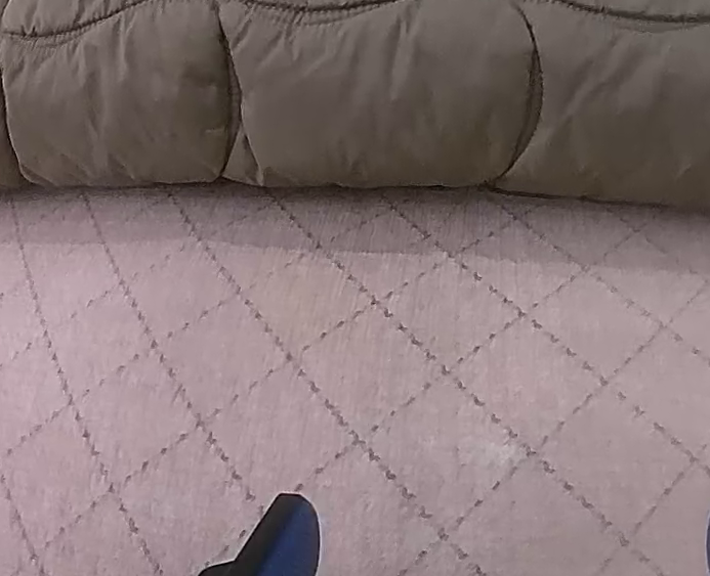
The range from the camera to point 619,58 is 17 centimeters.
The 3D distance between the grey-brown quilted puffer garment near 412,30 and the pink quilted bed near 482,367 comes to 11 centimeters.
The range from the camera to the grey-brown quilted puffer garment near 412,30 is 18 centimeters.
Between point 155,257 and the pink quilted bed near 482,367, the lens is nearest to the pink quilted bed near 482,367.
